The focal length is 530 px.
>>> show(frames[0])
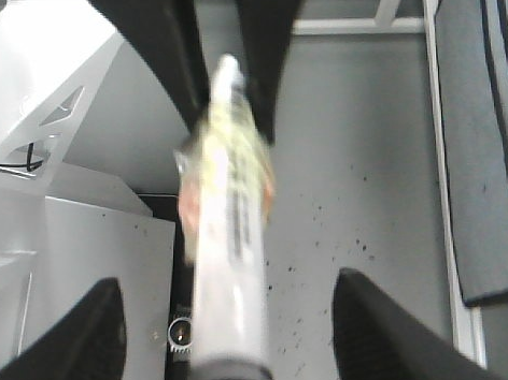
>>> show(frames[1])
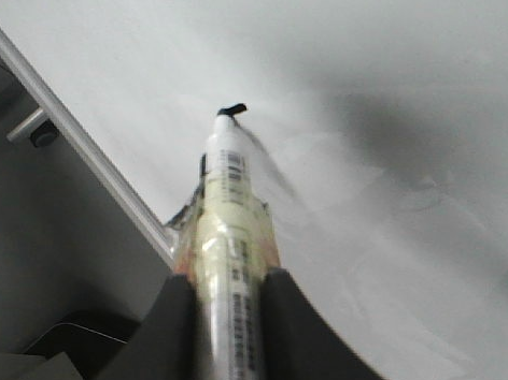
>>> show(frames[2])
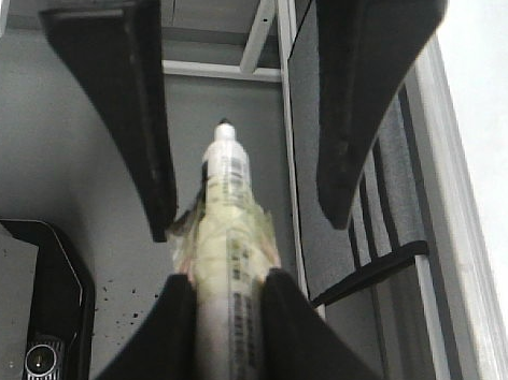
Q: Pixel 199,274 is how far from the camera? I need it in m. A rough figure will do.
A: About 0.11 m from the camera.
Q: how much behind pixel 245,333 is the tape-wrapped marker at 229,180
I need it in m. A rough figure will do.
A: About 0.04 m further away.
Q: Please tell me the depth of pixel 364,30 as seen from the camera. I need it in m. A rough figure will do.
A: Its depth is about 0.12 m.
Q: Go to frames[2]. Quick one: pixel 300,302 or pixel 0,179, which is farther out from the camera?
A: Pixel 0,179, it's more distant.
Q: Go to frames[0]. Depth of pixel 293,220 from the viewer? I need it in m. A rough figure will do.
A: About 1.10 m from the camera.
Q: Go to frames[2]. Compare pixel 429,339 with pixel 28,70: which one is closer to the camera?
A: That's pixel 429,339.
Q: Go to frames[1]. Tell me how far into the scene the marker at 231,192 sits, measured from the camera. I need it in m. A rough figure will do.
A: I'd say 0.14 m.
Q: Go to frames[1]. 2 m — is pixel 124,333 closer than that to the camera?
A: Yep
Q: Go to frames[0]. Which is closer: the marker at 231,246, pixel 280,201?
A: The marker at 231,246.
